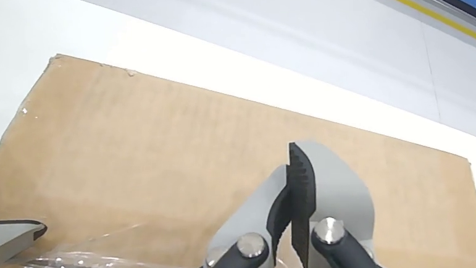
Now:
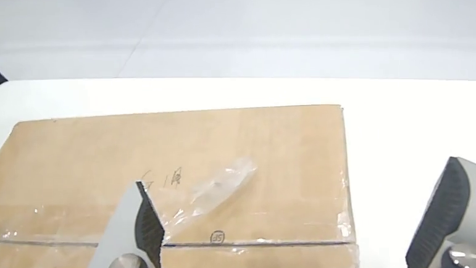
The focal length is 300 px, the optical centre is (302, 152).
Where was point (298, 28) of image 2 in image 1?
[262, 7]
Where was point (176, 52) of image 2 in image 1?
out of view
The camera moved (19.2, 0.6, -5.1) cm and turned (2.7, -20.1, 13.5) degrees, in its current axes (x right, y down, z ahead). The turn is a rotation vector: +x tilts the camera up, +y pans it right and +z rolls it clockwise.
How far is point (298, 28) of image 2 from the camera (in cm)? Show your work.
In image 1: (262, 7)
Lens distortion: too large to triangulate
Depth ≈ 162.5 cm
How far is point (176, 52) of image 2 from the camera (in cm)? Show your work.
In image 1: out of view, so can't triangulate
Depth ≈ 159.4 cm
